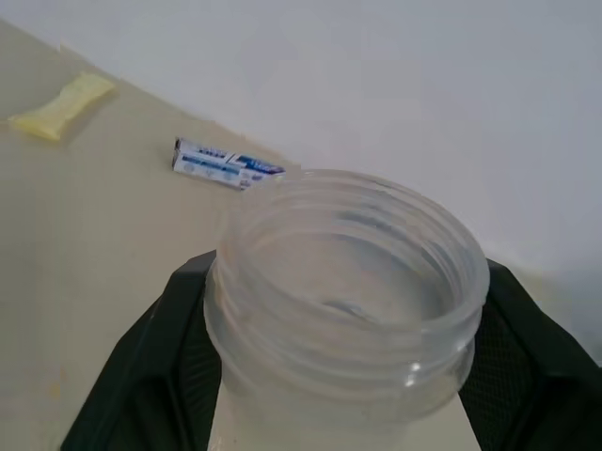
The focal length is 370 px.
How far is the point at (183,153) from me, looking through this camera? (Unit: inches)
Around 19.0 in.
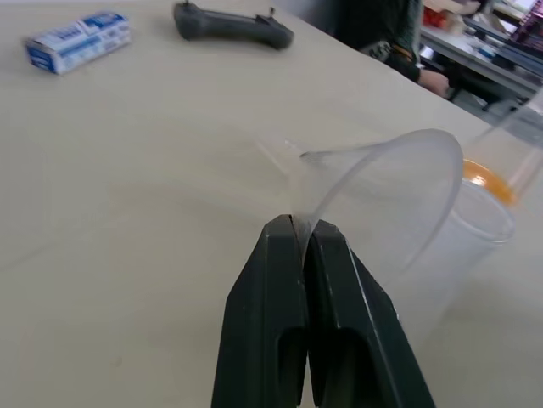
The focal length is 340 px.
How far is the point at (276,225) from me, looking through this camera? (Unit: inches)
Around 3.2 in.
